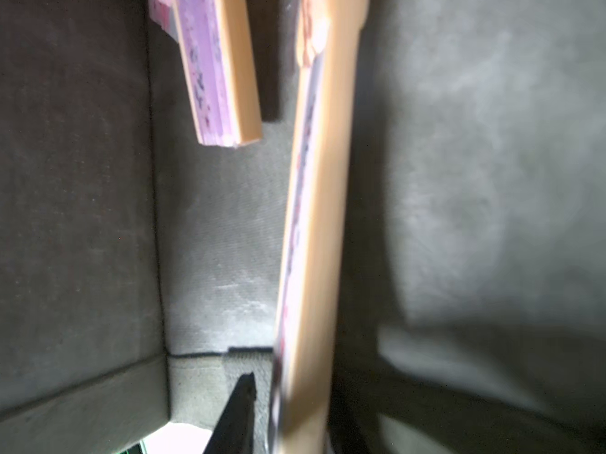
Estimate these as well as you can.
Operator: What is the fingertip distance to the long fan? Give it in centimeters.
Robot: 5.4 centimetres.
